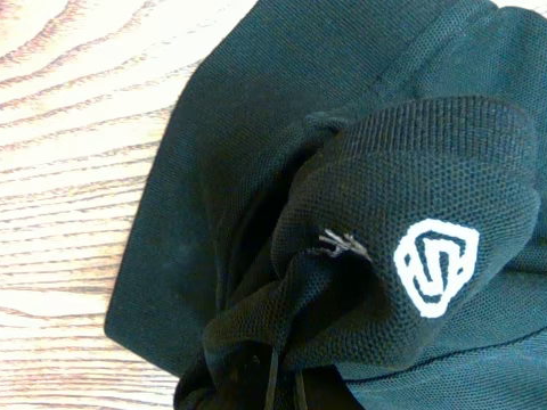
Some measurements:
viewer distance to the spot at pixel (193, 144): 15.2 cm
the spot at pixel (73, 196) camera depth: 16.0 cm
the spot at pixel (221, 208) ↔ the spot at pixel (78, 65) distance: 8.2 cm
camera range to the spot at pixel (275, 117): 14.4 cm
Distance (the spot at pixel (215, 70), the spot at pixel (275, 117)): 3.2 cm
